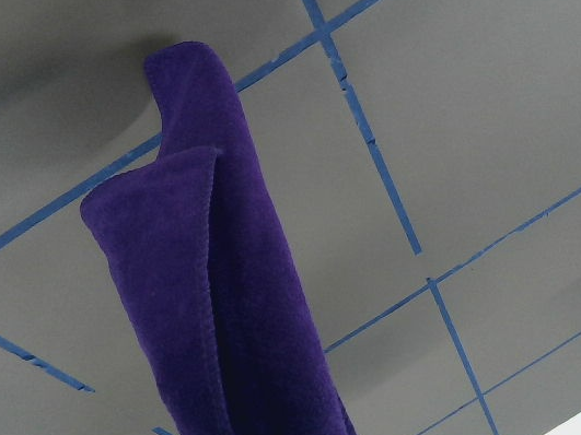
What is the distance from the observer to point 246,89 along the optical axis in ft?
1.356

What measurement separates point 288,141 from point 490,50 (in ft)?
0.697

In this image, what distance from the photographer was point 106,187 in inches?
10.19

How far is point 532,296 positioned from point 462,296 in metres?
0.152

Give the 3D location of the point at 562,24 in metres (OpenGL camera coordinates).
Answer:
(0.264, 0.187, -0.499)

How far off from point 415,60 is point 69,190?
0.319 metres

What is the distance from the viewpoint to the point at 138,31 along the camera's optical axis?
355mm

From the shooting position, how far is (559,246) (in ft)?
2.438

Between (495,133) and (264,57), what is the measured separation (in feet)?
0.942

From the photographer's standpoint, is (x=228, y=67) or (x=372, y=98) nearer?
(x=228, y=67)

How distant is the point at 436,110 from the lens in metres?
0.505

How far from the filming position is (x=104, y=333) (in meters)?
0.513

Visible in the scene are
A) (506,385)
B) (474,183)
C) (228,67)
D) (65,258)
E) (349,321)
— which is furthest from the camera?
(506,385)

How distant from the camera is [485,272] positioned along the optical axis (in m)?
0.711

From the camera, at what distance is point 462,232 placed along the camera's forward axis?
63.8 centimetres

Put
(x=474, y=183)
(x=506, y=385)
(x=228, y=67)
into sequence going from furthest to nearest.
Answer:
(x=506, y=385)
(x=474, y=183)
(x=228, y=67)

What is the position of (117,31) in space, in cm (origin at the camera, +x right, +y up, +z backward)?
(-12.1, 13.1, -35.0)

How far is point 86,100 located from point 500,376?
862mm

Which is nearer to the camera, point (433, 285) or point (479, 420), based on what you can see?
point (433, 285)

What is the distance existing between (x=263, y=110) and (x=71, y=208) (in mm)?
180

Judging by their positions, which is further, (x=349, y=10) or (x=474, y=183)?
(x=474, y=183)

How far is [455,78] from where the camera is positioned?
490mm

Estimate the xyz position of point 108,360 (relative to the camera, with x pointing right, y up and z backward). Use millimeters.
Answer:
(-194, -152, -538)
